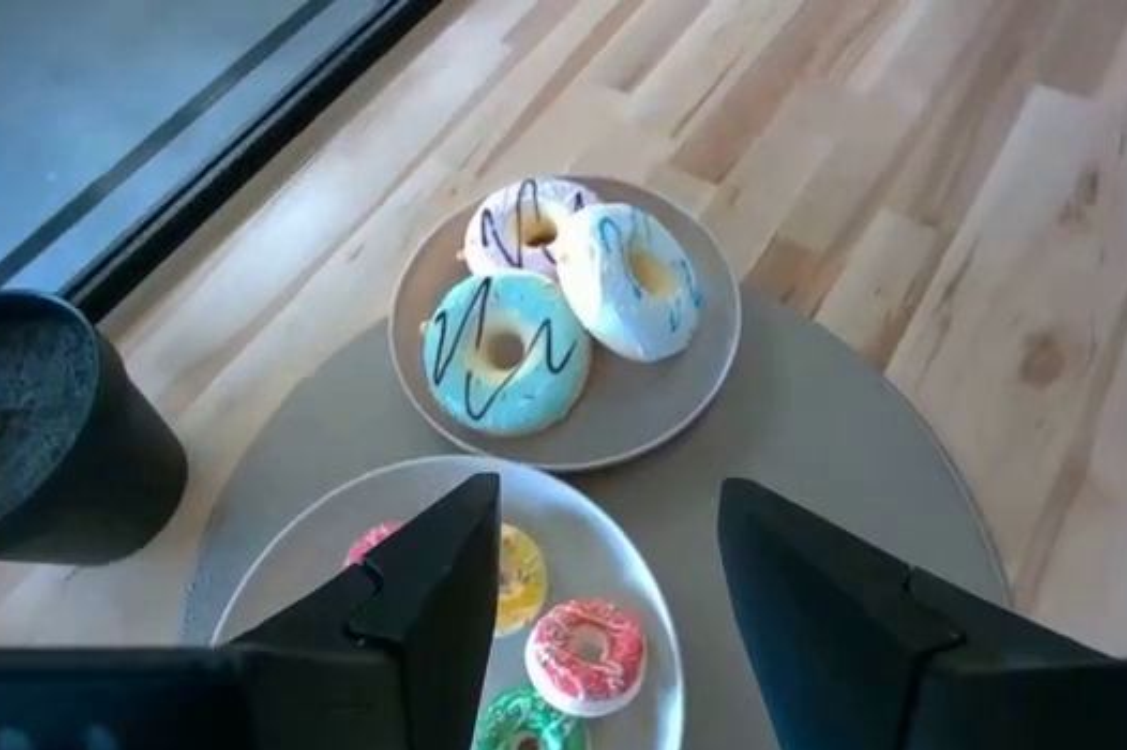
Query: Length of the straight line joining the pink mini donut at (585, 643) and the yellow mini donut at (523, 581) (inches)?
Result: about 1.5in
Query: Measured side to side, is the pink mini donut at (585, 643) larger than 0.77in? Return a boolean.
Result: true
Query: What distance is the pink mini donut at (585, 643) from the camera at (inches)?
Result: about 11.1in
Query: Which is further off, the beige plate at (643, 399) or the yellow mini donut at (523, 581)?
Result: the beige plate
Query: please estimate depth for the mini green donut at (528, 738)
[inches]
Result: about 11.0in
